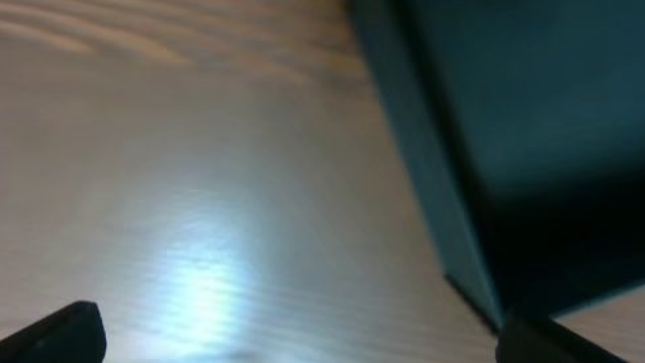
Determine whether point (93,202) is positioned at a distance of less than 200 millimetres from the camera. No.
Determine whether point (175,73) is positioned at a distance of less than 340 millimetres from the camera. Yes.
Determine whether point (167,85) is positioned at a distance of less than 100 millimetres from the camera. No.
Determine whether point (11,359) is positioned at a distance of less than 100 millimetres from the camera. Yes.
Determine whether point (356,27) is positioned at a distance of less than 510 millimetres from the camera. Yes.
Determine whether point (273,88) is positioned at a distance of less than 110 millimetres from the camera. No.
